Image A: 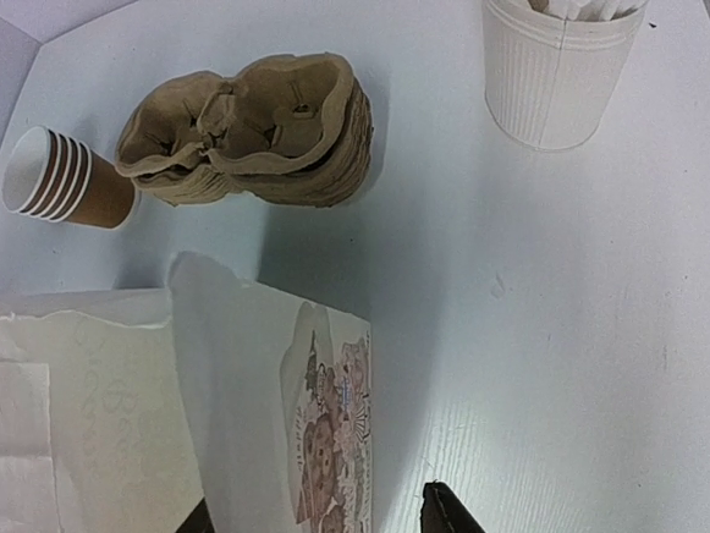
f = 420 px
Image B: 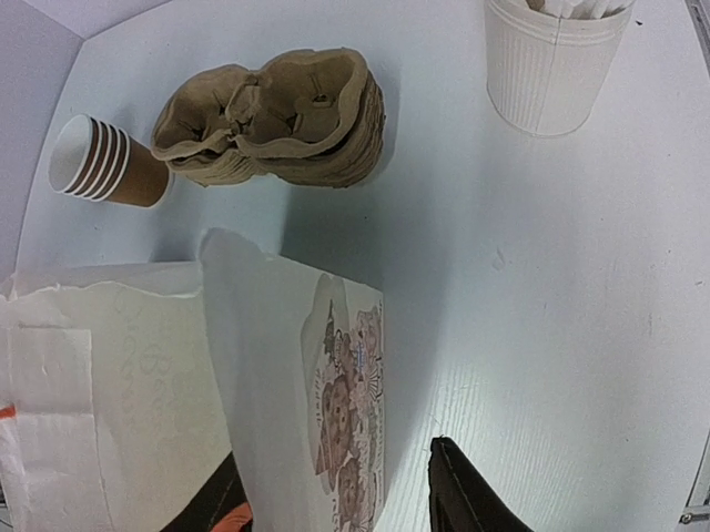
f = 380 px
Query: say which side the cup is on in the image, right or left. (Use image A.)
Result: right
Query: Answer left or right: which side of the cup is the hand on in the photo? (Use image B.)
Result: left
